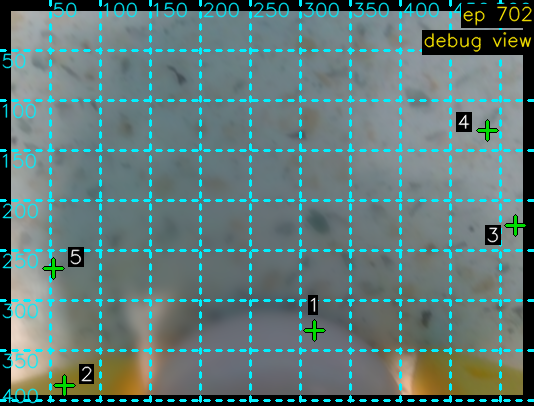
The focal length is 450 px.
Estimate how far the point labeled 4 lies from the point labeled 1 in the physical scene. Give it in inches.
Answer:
1.8 inches
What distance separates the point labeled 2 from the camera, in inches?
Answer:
2.9 inches
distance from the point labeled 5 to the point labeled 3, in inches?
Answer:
3.4 inches
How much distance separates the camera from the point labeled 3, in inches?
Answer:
3.1 inches
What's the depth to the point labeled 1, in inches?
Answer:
3.2 inches
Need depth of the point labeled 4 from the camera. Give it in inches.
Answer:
2.9 inches
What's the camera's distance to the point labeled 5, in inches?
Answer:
3.4 inches
